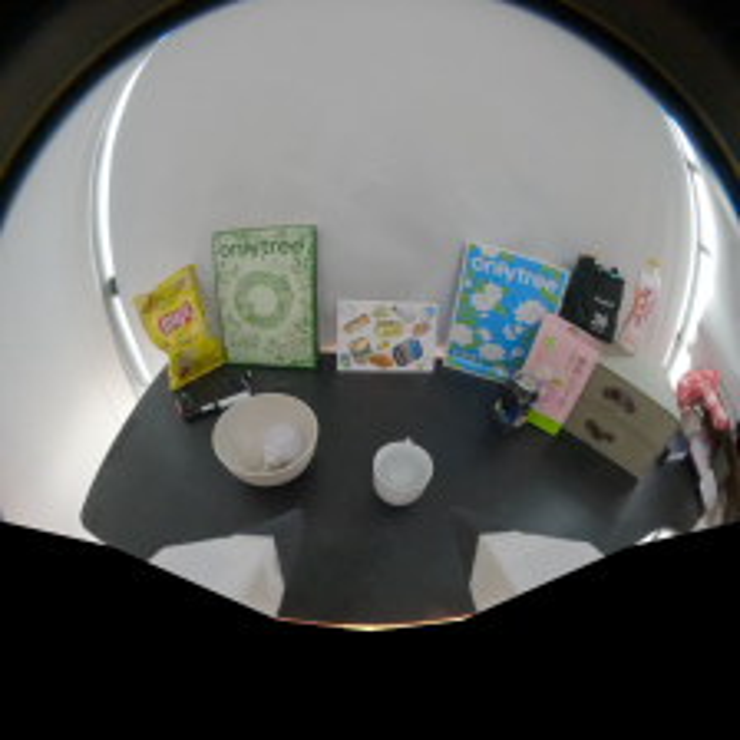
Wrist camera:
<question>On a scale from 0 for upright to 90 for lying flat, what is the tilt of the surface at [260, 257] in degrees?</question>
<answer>8</answer>
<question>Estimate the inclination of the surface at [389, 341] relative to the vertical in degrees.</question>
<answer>21</answer>
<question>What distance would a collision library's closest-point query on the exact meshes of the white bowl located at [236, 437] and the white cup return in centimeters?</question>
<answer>7.9</answer>
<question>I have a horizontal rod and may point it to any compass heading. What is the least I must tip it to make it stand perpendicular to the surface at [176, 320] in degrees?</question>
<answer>32</answer>
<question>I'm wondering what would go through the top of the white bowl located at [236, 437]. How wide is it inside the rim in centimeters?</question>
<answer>14.0</answer>
